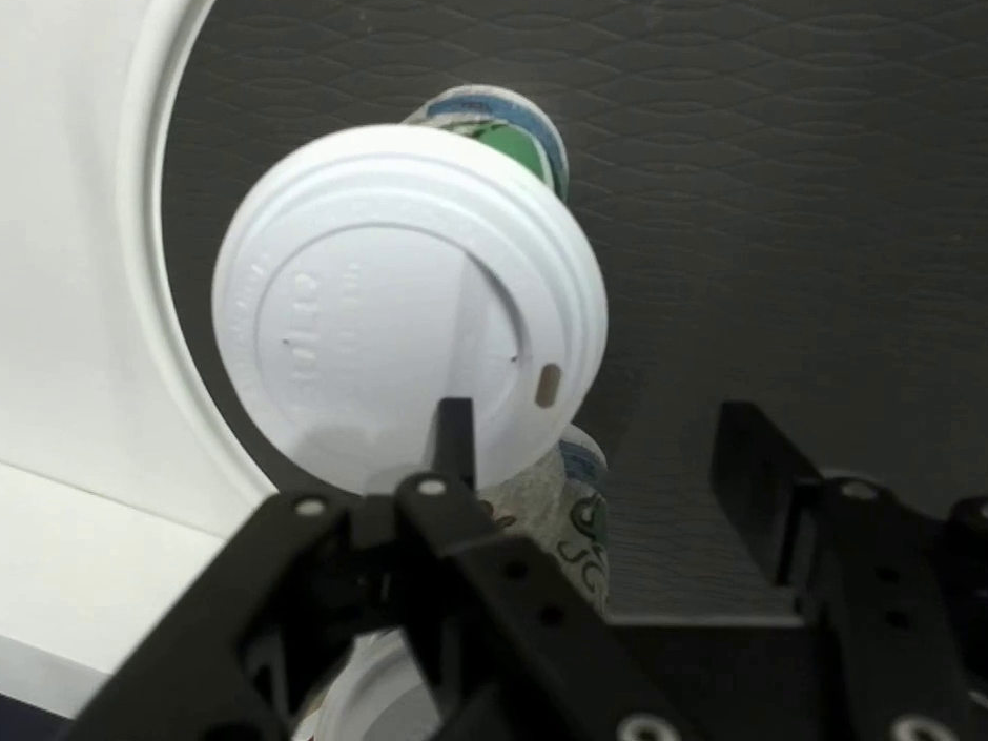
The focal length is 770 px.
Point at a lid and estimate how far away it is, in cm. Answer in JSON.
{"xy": [384, 321], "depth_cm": 16.2}
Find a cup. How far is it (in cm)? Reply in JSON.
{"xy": [499, 126], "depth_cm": 22.2}
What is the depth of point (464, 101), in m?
0.236
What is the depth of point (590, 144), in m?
0.258
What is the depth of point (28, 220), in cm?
36.9
